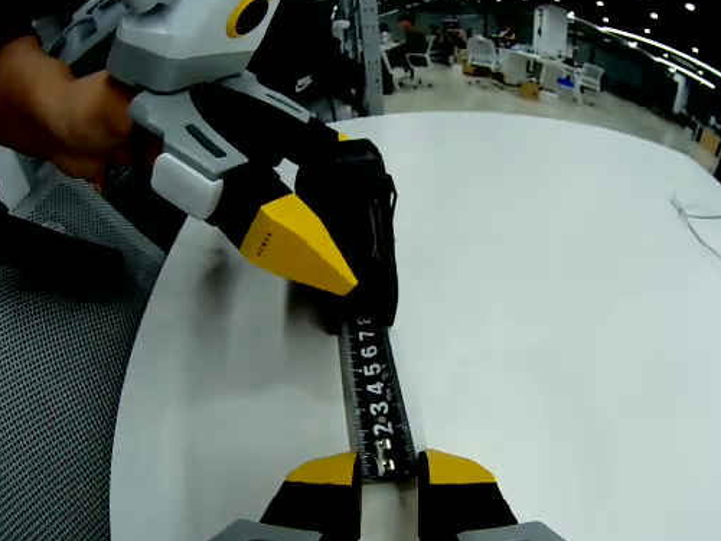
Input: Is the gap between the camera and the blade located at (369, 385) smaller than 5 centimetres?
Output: Nope.
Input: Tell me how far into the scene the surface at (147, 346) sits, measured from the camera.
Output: 17.8 centimetres.
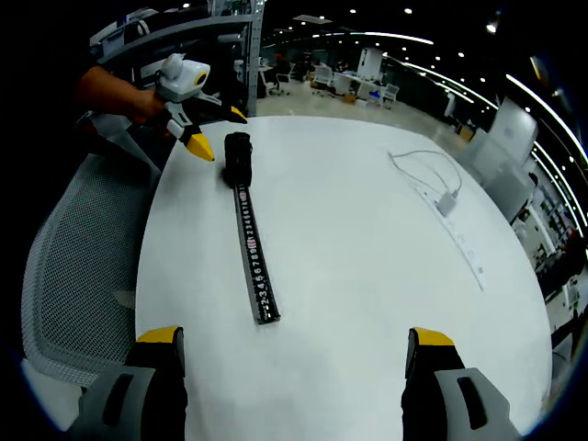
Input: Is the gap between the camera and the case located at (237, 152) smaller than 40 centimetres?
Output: Yep.
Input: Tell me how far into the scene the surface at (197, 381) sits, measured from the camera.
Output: 14.3 centimetres.
